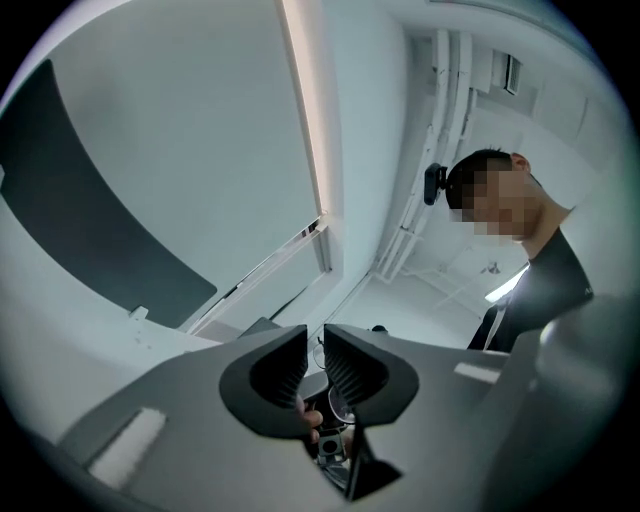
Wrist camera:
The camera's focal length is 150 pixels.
Of point 354,282 and point 206,205, the camera is farther from point 354,282.
The vector from point 297,260 to point 199,291 has a length of 30 inches.
Going straight from point 354,282 to point 304,286 covers 37 inches.
The camera's distance to point 329,123 comes out to 21 inches.
The range from the camera to point 379,254 is 87 inches.
Point 199,291 lies at roughly 16 inches from the camera.
Comparing point 304,286 with point 297,260, the nearer to the camera is point 297,260.
The distance from point 206,205 to point 379,254 is 88 inches.
